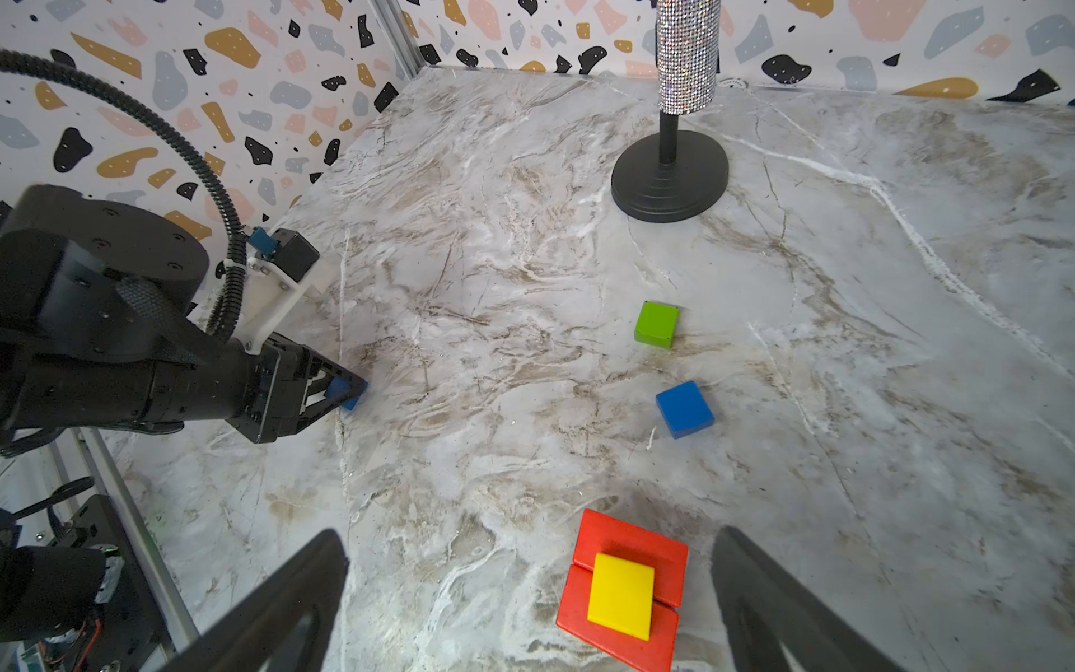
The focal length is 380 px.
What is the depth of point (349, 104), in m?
0.678
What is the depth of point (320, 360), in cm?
31.4
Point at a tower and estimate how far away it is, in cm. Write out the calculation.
Position in the image: (622, 587)
Edge pixels: (567, 578), (680, 606)
Apparent size = sqrt((680 - 567)**2 + (606 - 578)**2) = 116 px
True size ~ 6.0 cm
Distance = focal length * true size / apparent size = 380 * 6.0 / 116 = 19.7 cm
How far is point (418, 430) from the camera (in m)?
0.341
